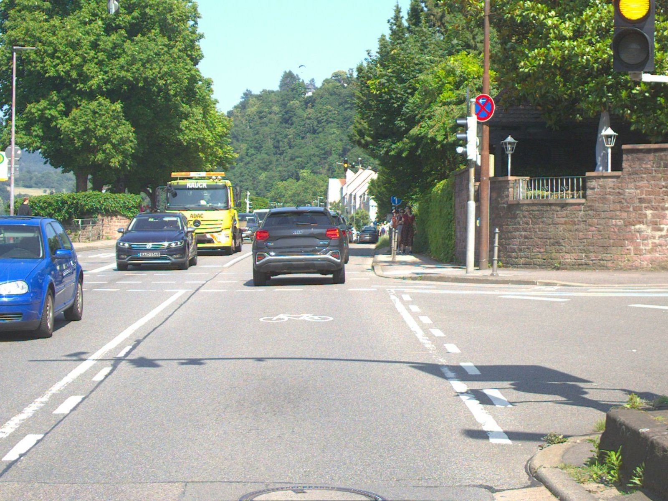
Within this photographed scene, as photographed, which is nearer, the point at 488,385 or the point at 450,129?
the point at 488,385

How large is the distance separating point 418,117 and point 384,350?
1301 inches

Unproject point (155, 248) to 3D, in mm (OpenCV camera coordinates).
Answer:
(-4549, -49, 36481)

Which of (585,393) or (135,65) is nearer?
(585,393)

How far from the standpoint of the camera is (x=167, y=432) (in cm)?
974

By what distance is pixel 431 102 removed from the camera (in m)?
47.1

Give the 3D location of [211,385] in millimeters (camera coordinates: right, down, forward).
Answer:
(-1030, 1126, 11988)

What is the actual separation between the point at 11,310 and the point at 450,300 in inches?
296

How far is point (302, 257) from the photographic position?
26585 millimetres

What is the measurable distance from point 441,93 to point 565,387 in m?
34.6

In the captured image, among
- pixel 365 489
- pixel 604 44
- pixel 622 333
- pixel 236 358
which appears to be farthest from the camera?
pixel 604 44

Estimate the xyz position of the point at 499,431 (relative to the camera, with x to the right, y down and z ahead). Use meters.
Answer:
(1.13, 1.23, 9.81)

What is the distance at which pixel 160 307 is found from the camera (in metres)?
20.8

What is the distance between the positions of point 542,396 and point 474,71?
35286 mm

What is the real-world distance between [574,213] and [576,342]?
46.6ft

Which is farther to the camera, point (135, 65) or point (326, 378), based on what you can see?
point (135, 65)

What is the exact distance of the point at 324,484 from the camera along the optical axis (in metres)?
8.05

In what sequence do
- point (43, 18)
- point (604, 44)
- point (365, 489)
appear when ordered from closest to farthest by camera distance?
1. point (365, 489)
2. point (604, 44)
3. point (43, 18)

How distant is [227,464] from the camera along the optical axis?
8.57 meters

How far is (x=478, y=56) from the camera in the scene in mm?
46361

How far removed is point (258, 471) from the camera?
27.3ft

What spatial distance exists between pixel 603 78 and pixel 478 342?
16117 mm

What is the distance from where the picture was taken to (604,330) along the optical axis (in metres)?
17.1
